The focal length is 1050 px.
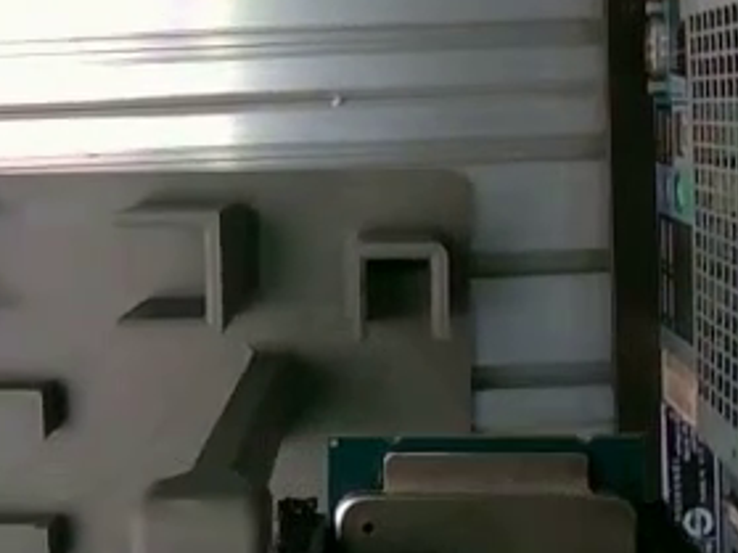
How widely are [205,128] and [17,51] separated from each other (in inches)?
2.73

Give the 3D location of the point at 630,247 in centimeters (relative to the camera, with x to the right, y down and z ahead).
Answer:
(8.6, -1.0, 34.3)

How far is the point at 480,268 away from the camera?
0.36 meters

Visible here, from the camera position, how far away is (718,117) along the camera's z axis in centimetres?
27.2

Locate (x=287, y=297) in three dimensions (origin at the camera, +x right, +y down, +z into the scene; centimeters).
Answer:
(-2.8, 0.7, 36.2)

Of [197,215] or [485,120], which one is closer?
[197,215]

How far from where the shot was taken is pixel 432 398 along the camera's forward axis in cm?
36.5

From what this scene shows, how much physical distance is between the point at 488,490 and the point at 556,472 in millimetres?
12

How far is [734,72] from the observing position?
0.837ft

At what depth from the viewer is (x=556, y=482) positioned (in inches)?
6.11

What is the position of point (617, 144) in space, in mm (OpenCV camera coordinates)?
(81, -43, 336)

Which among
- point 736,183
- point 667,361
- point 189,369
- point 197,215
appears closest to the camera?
point 736,183

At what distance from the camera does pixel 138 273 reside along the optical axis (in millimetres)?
360

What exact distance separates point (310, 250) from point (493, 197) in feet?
0.21

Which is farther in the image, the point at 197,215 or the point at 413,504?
the point at 197,215

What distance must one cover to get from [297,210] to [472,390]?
0.09 metres

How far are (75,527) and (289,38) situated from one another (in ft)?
0.61

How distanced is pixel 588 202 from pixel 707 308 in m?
0.08

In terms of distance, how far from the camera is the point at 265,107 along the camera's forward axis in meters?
0.36

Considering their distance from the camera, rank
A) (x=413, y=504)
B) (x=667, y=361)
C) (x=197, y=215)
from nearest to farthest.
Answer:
1. (x=413, y=504)
2. (x=197, y=215)
3. (x=667, y=361)

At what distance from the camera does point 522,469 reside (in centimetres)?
15.7

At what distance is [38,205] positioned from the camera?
35.9 centimetres

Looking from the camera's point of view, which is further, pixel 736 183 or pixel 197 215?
pixel 197 215
